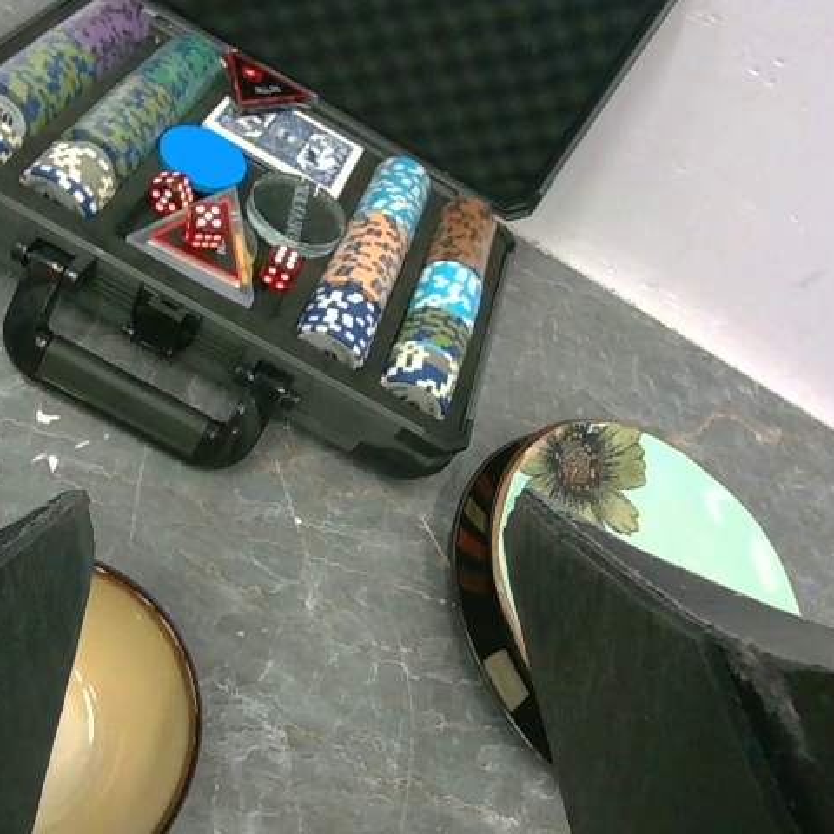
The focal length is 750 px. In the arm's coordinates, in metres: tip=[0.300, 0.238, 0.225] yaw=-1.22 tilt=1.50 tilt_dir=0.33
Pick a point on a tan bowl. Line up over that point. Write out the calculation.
Tan bowl: at (124, 756)
Spot straight below the gripper: (154, 691)
Error right in the image ≈ -0.005 m
Error up in the image ≈ -0.019 m
Image right, in the arm's axes = (cos(yaw), sin(yaw)) = (cos(-1.22), sin(-1.22)) = (0.344, -0.939)
Image up, in the arm's axes = (-sin(yaw), cos(yaw)) = (0.939, 0.344)
Move = error right · image right + error up · image up = -0.005 · (0.344, -0.939) + (-0.019) · (0.939, 0.344) = (-0.020, -0.002) m
Target = tip + move = (0.300, 0.238) + (-0.020, -0.002) = (0.280, 0.236) m
Length of the move = √((-0.020)² + (-0.002)²) = 0.02010 m
Lined up before moving (within 0.02 m)? 0.02010 ≥ 0.02, so no
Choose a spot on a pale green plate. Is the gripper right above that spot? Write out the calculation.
Pale green plate: at (605, 468)
Spot straight below the gripper: (154, 691)
Error right in the image ≈ 0.253 m
Error up in the image ≈ 0.158 m
Image right, in the arm's axes = (cos(yaw), sin(yaw)) = (cos(-1.22), sin(-1.22)) = (0.344, -0.939)
Image up, in the arm's axes = (-sin(yaw), cos(yaw)) = (0.939, 0.344)
Move = error right · image right + error up · image up = 0.253 · (0.344, -0.939) + 0.158 · (0.939, 0.344) = (0.235, -0.183) m
Target = tip + move = (0.300, 0.238) + (0.235, -0.183) = (0.535, 0.055) m
Length of the move = √(0.235² + (-0.183)²) = 0.298 m
Lined up (within 0.02 m)? 0.298 ≥ 0.02, so no
